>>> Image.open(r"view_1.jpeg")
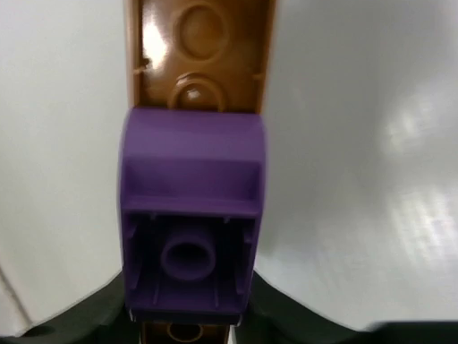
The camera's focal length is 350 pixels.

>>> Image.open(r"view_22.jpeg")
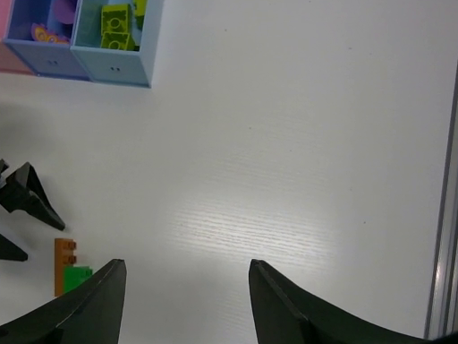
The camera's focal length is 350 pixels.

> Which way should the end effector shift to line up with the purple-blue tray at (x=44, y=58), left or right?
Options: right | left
left
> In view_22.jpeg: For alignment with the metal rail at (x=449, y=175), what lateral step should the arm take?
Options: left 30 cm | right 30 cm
right 30 cm
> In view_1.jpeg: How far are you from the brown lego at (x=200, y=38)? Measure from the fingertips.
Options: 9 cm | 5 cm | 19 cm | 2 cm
9 cm
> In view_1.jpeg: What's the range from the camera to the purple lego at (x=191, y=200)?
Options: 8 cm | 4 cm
8 cm
